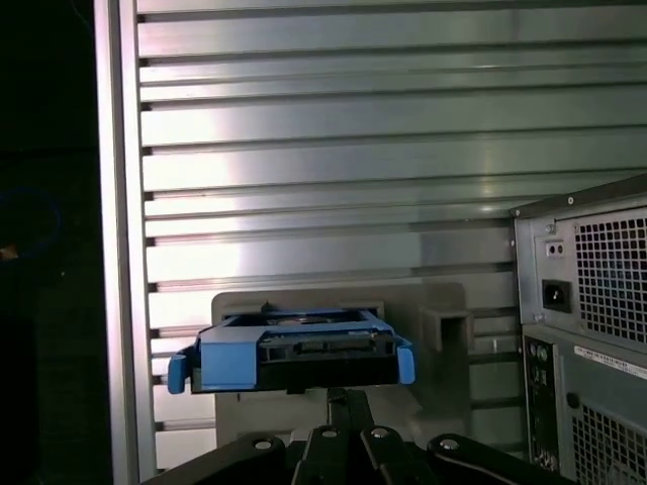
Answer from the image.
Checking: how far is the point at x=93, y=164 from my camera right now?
~115.2 cm
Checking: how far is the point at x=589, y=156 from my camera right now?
~36.0 cm
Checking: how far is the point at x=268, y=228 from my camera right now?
~34.9 cm
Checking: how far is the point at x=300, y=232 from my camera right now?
~35.0 cm
